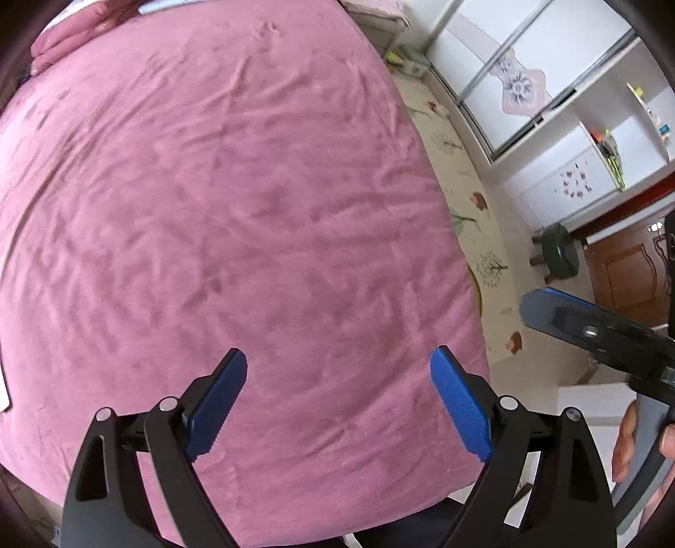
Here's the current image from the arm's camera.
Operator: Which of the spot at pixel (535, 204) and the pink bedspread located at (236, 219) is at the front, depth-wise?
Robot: Closer: the pink bedspread located at (236, 219)
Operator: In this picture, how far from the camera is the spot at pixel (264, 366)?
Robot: About 25.3 centimetres from the camera.
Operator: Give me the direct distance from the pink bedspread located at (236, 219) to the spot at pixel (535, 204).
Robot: Around 163.0 centimetres.
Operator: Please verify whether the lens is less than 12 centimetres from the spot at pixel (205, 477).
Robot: No
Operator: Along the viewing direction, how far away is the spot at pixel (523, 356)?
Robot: Roughly 107.0 centimetres.
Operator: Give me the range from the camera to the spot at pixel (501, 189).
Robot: Its depth is about 133.7 centimetres.
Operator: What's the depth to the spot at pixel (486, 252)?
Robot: I'd say 111.0 centimetres.
